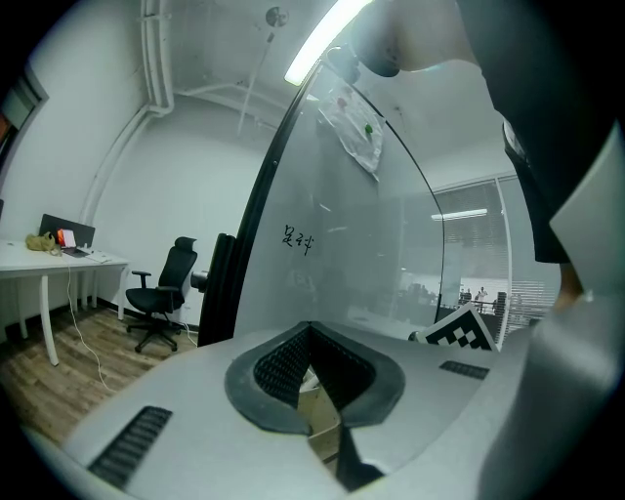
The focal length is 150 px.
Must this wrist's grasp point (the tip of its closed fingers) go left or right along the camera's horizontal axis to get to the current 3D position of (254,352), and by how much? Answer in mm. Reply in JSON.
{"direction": "left", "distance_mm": 35}

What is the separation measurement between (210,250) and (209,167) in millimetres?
1152

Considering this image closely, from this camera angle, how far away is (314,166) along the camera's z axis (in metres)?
0.218

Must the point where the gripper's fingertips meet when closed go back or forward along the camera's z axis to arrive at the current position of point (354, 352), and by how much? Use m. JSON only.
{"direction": "back", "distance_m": 0.048}

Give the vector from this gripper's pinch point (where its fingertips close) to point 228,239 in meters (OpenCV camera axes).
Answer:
(-0.096, -0.064, 0.034)

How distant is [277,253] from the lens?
0.184 metres

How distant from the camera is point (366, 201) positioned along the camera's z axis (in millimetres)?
293

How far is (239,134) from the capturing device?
5.999ft

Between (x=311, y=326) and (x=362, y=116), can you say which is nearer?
(x=311, y=326)

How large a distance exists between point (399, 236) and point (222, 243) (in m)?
0.427

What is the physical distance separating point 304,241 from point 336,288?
9.9 cm

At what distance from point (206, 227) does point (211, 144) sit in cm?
125.2

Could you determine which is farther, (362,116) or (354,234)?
(362,116)

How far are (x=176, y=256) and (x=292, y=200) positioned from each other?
186.2cm

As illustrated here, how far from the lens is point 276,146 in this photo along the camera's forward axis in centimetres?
18.1

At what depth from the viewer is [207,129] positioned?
5.085 feet

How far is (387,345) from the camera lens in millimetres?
65

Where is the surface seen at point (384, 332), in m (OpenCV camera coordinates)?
(0.200, 0.226, 0.345)

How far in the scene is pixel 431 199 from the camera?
66.0 centimetres

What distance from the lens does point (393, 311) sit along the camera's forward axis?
14.54 inches

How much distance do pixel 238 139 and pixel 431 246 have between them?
8.869 feet

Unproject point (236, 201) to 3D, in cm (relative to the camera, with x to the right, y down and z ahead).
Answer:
(-102.0, -66.4, 185.4)

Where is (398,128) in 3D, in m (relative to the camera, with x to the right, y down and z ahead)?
(1.434, -1.976, 1.771)

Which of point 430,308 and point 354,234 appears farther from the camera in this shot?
point 430,308

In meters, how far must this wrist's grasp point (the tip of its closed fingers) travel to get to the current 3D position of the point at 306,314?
0.107

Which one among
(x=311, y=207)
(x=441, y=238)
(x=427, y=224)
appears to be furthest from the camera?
(x=441, y=238)

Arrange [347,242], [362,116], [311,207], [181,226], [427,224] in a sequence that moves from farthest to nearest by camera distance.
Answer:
[181,226] > [427,224] > [362,116] > [347,242] > [311,207]
